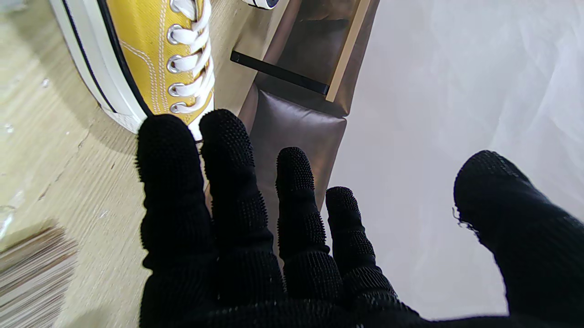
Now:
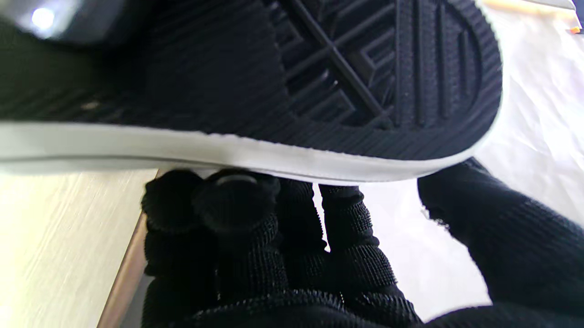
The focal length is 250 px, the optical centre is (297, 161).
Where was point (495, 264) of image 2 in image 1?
on the gripper
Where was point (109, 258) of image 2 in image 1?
hidden
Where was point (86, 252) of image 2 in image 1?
hidden
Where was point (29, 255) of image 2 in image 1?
hidden
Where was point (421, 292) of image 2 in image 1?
[469, 269]
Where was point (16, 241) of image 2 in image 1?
hidden
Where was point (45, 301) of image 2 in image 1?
hidden
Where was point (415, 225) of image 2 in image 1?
hidden
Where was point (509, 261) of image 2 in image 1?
on the gripper
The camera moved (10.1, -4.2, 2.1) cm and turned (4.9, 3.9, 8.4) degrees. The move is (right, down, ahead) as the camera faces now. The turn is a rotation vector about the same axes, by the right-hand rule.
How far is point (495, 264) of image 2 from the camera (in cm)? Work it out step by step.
In image 1: it moves with the camera, so can't triangulate
Depth ≈ 6.1 cm
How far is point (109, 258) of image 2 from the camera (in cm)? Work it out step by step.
In image 1: hidden, so can't triangulate
Depth ≈ 37.5 cm
